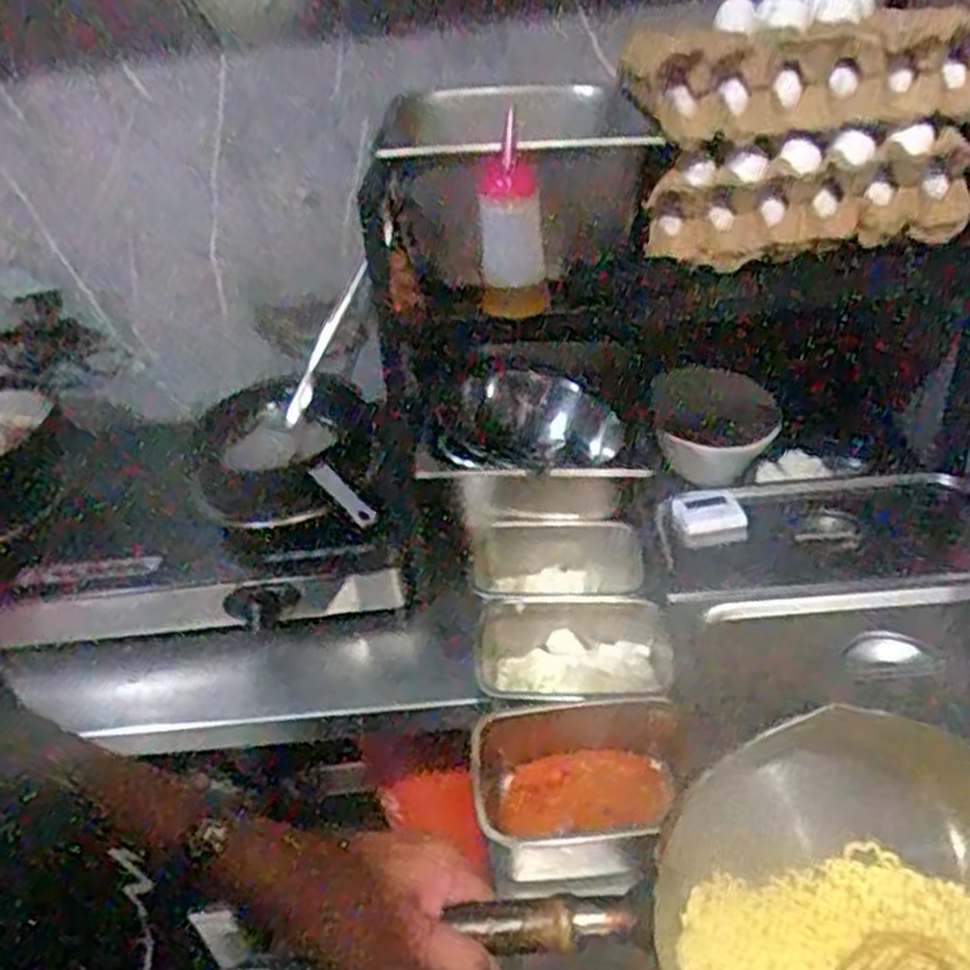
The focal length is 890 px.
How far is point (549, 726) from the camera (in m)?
0.703
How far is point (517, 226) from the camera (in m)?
0.783
